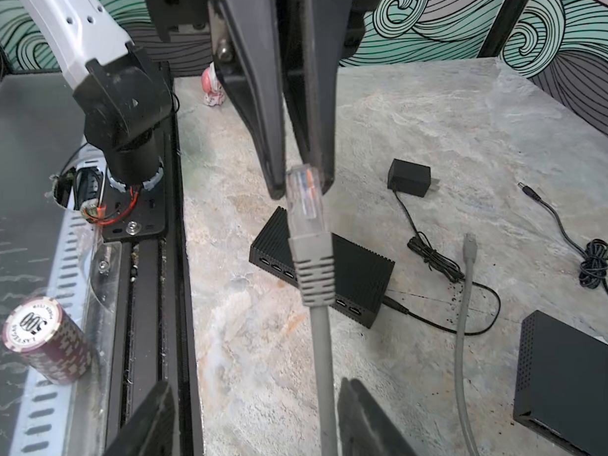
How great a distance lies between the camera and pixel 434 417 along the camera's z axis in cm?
31.2

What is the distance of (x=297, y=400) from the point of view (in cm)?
29.9

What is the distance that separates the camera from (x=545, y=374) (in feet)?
1.07

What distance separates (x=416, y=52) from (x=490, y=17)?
0.537 feet

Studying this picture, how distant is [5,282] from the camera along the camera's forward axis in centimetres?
30.3

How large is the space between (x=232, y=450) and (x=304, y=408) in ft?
0.21

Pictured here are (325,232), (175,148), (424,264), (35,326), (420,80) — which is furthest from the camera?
(420,80)

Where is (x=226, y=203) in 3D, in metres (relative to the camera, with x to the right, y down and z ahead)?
(-0.100, -0.030, 0.418)

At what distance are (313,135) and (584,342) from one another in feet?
1.20

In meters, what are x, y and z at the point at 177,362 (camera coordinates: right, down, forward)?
(-0.115, 0.114, 0.296)

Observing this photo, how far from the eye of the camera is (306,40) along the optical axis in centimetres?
10.5

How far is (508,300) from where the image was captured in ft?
1.31

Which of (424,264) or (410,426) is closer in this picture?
(410,426)

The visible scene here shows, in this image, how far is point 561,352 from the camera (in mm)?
342

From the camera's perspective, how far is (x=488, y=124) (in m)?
0.61

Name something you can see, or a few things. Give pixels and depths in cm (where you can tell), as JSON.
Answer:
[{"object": "thin grey cable", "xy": [325, 377]}, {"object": "small black switch box", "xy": [363, 274], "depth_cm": 35.4}]

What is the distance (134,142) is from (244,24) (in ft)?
1.02

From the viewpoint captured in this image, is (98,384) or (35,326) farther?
(98,384)
